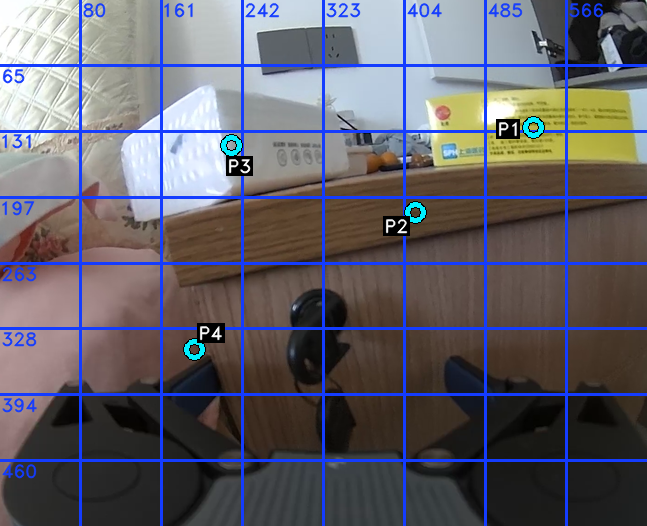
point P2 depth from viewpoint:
0.127 metres
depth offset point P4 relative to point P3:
0.152 metres
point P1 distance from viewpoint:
0.193 metres
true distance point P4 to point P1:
0.339 metres
